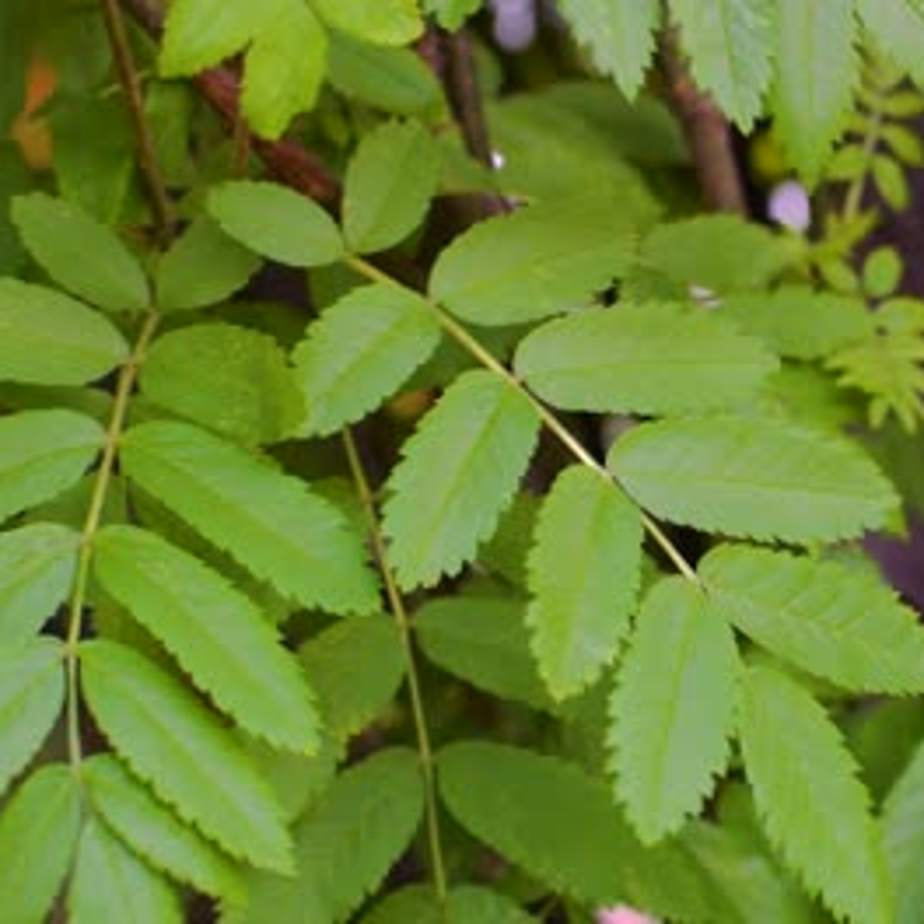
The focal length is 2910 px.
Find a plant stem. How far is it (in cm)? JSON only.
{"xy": [411, 666], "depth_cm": 44.8}
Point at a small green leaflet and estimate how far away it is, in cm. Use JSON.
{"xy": [754, 477], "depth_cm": 42.1}
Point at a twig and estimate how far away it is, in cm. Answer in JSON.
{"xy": [705, 134], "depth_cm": 57.5}
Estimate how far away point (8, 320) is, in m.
0.425
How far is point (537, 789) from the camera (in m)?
0.443
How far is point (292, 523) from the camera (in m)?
0.412
